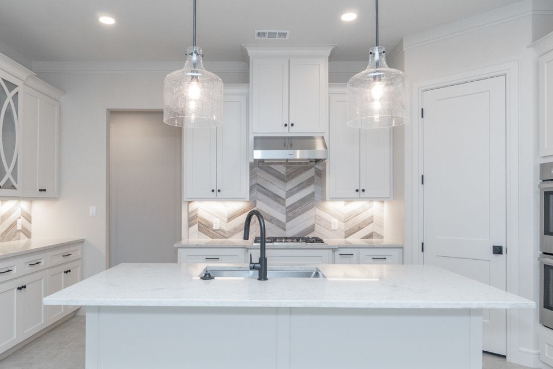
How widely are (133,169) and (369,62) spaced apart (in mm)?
4097

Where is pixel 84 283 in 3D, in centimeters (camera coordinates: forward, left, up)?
(214, 96, -49)

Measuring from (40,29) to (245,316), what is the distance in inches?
130

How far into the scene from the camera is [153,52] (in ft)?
14.9

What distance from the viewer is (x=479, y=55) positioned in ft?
12.7

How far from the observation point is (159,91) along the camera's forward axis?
15.9 feet

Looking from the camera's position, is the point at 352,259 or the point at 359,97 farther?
the point at 352,259

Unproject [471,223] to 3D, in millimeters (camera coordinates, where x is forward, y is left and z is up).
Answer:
(3844, -1613, -333)

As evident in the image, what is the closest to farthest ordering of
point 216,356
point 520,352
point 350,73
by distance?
point 216,356
point 520,352
point 350,73

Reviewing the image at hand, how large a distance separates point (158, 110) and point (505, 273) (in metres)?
3.73

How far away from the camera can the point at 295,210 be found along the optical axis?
16.1 feet

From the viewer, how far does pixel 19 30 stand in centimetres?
390

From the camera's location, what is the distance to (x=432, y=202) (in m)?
4.08

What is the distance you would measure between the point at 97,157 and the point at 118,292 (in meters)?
3.23

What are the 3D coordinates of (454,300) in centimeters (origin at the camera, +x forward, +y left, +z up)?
(191, -74, -49)

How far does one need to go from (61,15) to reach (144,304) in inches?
114

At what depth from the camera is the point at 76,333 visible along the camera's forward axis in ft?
13.5

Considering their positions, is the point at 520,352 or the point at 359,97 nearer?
the point at 359,97

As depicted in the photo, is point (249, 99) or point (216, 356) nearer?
point (216, 356)

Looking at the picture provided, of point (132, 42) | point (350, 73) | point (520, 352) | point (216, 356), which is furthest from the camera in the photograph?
point (350, 73)

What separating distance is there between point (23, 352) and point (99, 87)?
2.80 meters

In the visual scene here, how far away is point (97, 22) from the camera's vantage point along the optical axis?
3748 mm

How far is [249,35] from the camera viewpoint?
13.5ft
